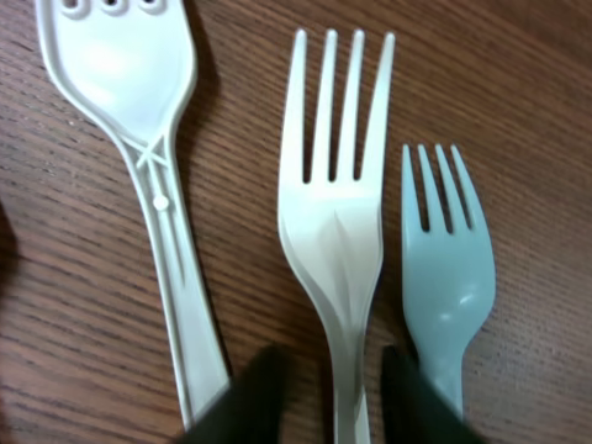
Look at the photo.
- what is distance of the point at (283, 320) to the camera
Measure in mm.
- I'd say 101 mm.
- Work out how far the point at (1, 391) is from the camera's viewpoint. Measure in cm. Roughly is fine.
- It's roughly 9 cm from the lens.
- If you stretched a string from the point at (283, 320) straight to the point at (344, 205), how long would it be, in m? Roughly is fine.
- approx 0.03 m
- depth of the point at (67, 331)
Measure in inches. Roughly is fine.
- The point at (67, 331) sits about 4 in away.
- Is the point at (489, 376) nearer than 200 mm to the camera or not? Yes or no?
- yes
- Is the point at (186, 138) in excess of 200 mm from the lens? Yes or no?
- no
